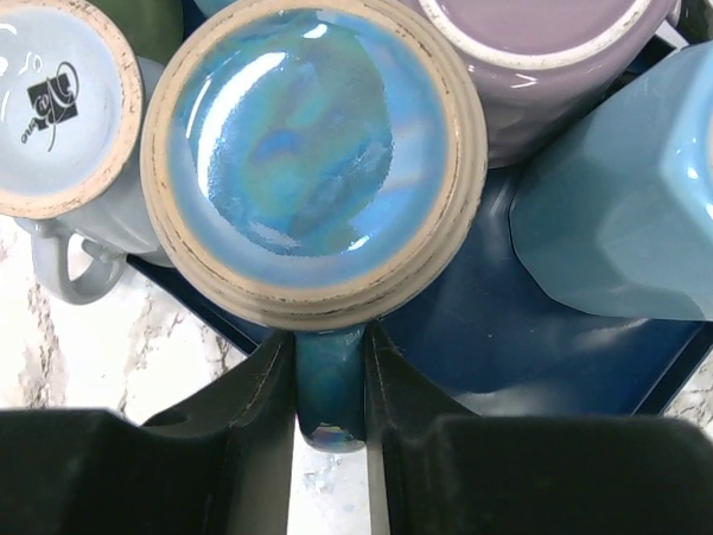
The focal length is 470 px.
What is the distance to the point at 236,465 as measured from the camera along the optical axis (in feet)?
0.224

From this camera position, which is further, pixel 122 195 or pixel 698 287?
pixel 122 195

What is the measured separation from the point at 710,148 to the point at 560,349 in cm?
12.6

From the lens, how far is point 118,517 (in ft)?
0.136

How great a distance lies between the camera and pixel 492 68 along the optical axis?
5.06 inches

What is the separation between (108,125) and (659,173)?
0.143 metres

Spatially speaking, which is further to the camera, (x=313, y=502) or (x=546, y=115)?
(x=313, y=502)

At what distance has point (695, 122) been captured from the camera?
0.102m

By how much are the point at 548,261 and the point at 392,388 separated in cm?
11.4

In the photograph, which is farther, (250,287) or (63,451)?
(250,287)

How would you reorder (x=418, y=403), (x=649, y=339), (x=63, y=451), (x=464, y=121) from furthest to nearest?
(x=649, y=339), (x=464, y=121), (x=418, y=403), (x=63, y=451)

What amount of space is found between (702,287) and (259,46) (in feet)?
0.397

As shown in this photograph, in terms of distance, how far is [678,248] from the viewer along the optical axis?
0.358ft

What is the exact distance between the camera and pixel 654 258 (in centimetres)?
11.7

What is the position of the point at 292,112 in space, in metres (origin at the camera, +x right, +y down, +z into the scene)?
(-0.015, -0.036, 0.107)

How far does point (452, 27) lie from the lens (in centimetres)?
12.9

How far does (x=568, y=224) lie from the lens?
0.147 m

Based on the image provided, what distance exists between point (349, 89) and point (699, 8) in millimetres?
115

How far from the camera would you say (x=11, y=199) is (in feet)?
0.429

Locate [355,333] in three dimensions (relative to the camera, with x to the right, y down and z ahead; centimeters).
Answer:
(0.0, 1.7, 12.0)

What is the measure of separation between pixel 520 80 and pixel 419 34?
0.038 m

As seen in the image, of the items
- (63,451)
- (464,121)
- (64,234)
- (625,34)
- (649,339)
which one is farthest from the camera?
(649,339)

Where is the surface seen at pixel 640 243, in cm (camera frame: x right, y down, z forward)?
(7.2, -0.6, 11.8)
